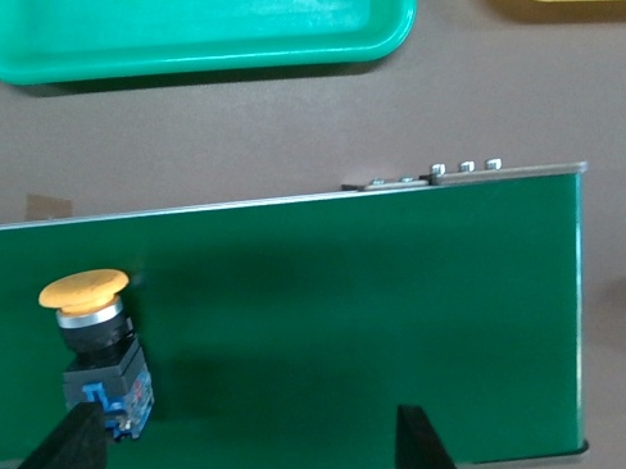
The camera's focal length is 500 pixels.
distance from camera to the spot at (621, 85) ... 32 centimetres.
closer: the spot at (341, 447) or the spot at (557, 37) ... The spot at (341, 447).
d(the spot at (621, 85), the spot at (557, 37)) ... 5 centimetres.
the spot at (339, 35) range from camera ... 29 centimetres.
